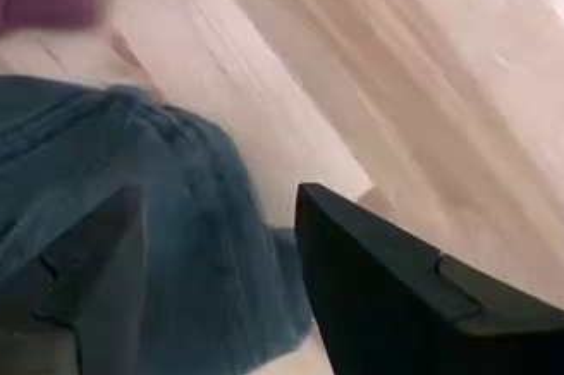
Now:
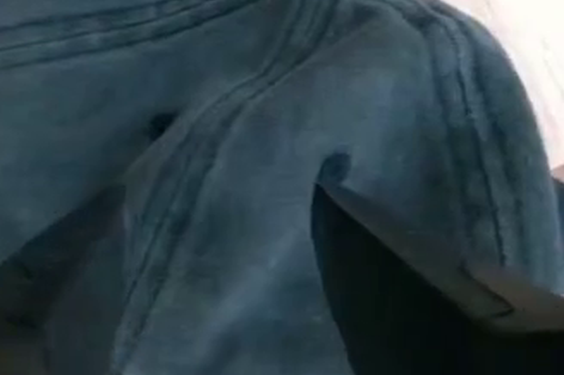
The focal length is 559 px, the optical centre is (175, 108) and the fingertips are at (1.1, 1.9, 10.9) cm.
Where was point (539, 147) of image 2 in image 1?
[257, 217]
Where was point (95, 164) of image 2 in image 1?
out of view
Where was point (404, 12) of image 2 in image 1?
[160, 129]
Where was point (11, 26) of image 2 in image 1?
out of view
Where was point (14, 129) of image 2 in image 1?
out of view
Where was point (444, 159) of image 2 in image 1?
[199, 235]
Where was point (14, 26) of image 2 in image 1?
out of view
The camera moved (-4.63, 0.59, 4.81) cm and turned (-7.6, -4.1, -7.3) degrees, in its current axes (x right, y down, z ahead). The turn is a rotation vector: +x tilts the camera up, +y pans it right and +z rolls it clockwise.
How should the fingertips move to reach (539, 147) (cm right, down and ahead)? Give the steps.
In image 1: (257, 217)
Lens distortion: small
With the camera's turn undone = (257, 217) rotated by (7.6, 4.1, 7.3) degrees = (287, 155)
Parallax in x = 287 - 539 = -252 px
Pixels from centre = 287 - 175 = 112 px
Depth = (focal length × move right - pixels from centre × move ahead) / parallax = (559 × (-4.63) - 112 × 4.81) / (-252) = (-2588.17 - 538.72) / (-252) = -3126.89 / (-252) = 12.4 cm
Right of the camera = (x - centre x) × depth / focal length = (539 - 175) × 12.4 / 559 = 8.1 cm
Down from the camera = (y - centre y) × depth / focal length = (147 - 108) × 12.4 / 559 = 0.9 cm
From the fingertips = (right, down, depth) - fingertips = (8.1, 0.9, 12.4) - (1.1, 1.9, 10.9) = (7.0, -1.0, 1.5) cm
If I closed now, would that point be between the fingertips? no
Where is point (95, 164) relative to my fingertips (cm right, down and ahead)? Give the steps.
In image 1: out of view, so can't triangulate
Depth by eye ≈ 16.2 cm
Right of the camera = (x - centre x) × depth / focal length = (95 - 175) × 16.2 / 559 = -2.3 cm
Down from the camera = (y - centre y) × depth / focal length = (164 - 108) × 16.2 / 559 = 1.6 cm
From the fingertips = (right, down, depth) - fingertips = (-2.3, 1.6, 16.2) - (1.1, 1.9, 10.9) = (-3.4, -0.3, 5.3) cm
If I closed now, would that point be between the fingertips? no
